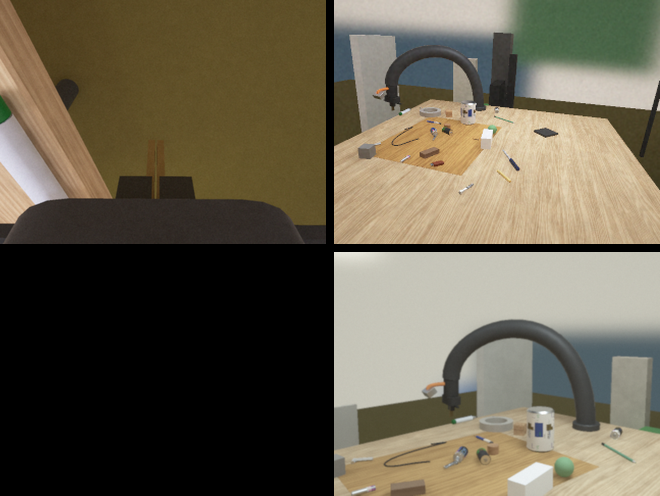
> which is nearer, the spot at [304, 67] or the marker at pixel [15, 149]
The marker at pixel [15, 149].
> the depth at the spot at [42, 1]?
77.7cm.
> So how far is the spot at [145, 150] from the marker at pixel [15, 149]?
107.5cm.
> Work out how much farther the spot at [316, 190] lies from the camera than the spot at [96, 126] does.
35.1cm.
